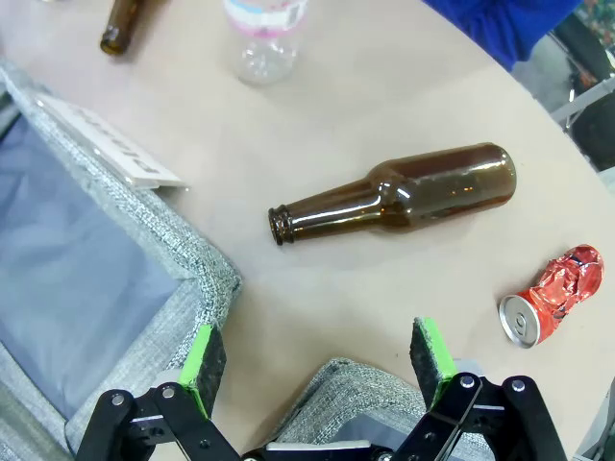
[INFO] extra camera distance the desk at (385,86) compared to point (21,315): 7.9 centimetres
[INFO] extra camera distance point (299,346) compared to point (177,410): 16.4 centimetres
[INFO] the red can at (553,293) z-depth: 25.1 centimetres
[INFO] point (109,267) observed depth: 23.0 centimetres
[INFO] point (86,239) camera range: 22.9 centimetres
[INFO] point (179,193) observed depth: 25.1 centimetres
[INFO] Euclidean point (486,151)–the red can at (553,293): 14.0 centimetres
